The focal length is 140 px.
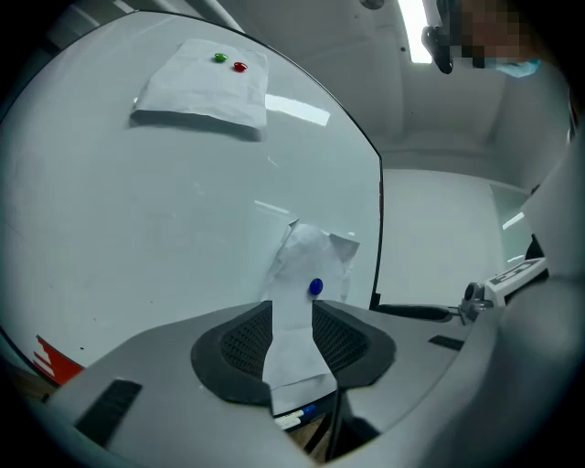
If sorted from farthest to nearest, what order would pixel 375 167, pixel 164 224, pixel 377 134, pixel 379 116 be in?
pixel 377 134, pixel 379 116, pixel 375 167, pixel 164 224

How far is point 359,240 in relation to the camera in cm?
32.8

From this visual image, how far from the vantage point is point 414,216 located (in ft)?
3.470

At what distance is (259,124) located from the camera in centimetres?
18.2

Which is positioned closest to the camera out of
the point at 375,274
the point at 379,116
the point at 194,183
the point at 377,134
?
the point at 194,183

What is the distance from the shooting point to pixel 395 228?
112.3 cm

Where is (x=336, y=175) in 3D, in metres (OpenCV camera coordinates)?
(0.099, -0.133, 0.296)

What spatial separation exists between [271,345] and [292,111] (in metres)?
0.435

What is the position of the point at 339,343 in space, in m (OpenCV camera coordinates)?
(0.025, 0.060, 0.061)

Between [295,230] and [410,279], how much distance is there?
1239 mm

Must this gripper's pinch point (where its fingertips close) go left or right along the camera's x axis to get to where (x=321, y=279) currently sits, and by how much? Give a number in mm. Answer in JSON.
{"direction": "right", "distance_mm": 41}

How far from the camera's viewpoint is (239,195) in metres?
0.168

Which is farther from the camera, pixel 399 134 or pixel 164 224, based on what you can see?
pixel 399 134

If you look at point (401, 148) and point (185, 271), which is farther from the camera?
point (401, 148)

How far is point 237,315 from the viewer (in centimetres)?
7.8

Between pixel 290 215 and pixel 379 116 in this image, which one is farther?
pixel 379 116

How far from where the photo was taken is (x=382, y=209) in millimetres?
445

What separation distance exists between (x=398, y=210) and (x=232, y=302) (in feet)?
5.030

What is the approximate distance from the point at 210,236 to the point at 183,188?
0.065 m

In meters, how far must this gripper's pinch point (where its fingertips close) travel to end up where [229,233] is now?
0.112

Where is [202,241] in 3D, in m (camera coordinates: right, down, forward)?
(-0.103, 0.009, 0.140)

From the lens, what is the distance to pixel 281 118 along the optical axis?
21.8 centimetres

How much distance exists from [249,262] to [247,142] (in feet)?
0.574

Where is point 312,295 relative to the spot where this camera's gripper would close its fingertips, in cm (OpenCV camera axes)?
(2.3, 5.3, 11.2)

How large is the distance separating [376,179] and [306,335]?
20.81 inches

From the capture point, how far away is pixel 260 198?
0.186 m

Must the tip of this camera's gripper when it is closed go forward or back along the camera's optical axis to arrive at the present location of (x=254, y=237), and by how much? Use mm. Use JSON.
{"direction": "forward", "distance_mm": 67}
